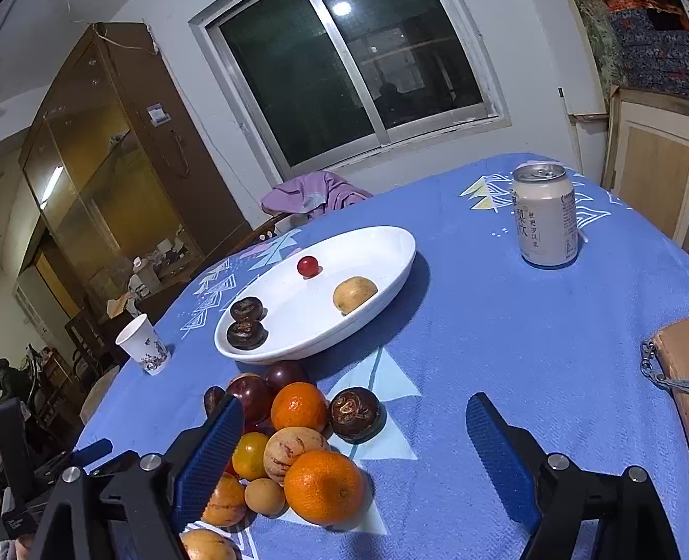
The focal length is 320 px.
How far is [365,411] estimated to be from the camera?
200 millimetres

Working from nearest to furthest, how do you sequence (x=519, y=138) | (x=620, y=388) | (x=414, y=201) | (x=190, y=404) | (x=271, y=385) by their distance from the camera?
(x=620, y=388)
(x=271, y=385)
(x=190, y=404)
(x=414, y=201)
(x=519, y=138)

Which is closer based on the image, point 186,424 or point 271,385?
point 271,385

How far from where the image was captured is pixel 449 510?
13.2 centimetres

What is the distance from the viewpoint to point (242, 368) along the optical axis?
339mm

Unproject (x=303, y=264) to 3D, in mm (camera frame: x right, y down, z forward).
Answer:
(-57, -21, 439)

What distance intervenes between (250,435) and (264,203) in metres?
1.189

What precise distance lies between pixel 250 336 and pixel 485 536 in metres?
0.290

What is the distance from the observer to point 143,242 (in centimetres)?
142.7

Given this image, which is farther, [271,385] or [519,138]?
[519,138]

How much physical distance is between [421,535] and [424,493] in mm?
28

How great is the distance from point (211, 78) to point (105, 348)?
1666 mm

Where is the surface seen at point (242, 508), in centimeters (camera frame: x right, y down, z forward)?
(-7.4, 15.6, 16.8)

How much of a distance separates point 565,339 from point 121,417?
0.566m

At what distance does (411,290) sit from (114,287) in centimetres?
198.4

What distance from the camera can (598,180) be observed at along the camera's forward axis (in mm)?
1079

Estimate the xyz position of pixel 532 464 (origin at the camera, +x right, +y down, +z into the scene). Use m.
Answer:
(0.049, 0.047, 0.061)

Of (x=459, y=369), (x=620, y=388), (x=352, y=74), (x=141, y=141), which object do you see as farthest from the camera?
(x=352, y=74)

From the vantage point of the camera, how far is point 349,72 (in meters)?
1.235

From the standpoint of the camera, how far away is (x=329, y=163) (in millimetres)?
1539

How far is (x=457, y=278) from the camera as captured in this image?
31.1 cm

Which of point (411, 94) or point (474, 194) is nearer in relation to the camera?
point (474, 194)

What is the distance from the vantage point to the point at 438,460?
0.535 ft
